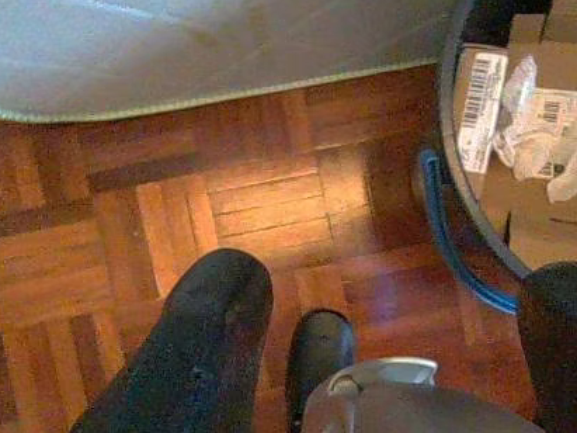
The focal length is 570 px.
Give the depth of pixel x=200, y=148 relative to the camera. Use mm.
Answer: 625
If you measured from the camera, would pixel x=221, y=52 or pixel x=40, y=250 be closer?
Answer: pixel x=221, y=52
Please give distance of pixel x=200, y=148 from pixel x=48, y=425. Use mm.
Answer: 341
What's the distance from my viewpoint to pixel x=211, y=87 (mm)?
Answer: 568
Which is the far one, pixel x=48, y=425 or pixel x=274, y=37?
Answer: pixel x=48, y=425
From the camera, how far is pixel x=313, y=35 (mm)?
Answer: 475
